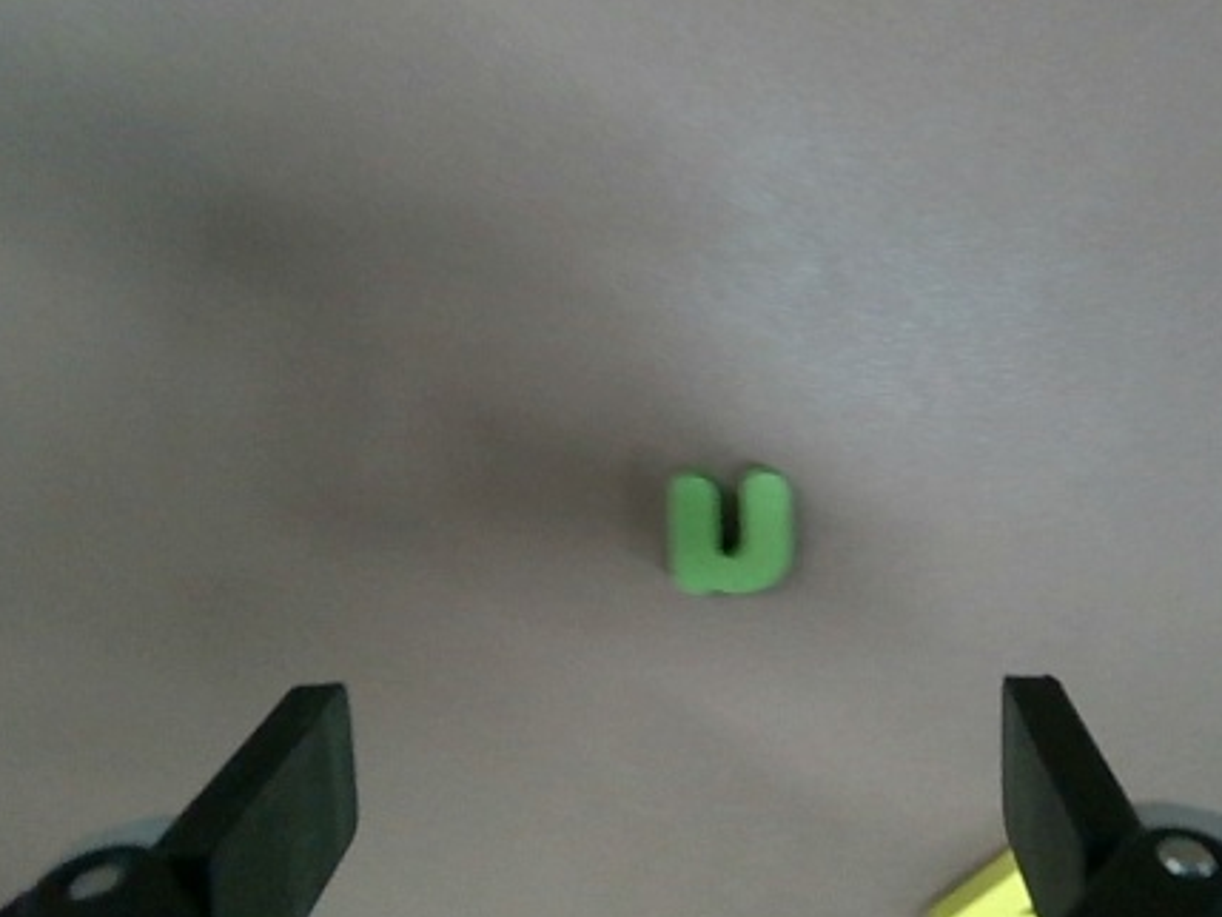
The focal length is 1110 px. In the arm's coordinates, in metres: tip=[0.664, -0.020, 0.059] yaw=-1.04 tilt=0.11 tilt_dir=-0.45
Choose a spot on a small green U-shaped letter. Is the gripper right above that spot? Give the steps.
Small green U-shaped letter: at (705, 565)
Going straight down, the gripper lands at: (669, 576)
Gap right in the image ≈ 0.007 m
Gap up in the image ≈ 0.003 m
Image right, in the arm's axes = (cos(yaw), sin(yaw)) = (cos(-1.04), sin(-1.04)) = (0.506, -0.862)
Image up, in the arm's axes = (-sin(yaw), cos(yaw)) = (0.862, 0.506)
Move = gap right × image right + gap up × image up = 0.007 × (0.506, -0.862) + 0.003 × (0.862, 0.506) = (0.006, -0.005) m
Target = tip + move = (0.664, -0.020) + (0.006, -0.005) = (0.670, -0.025) m
Length of the move = √(0.006² + (-0.005)²) = 0.008 m
Lined up (within 0.02 m)? 0.008 < 0.02, so yes
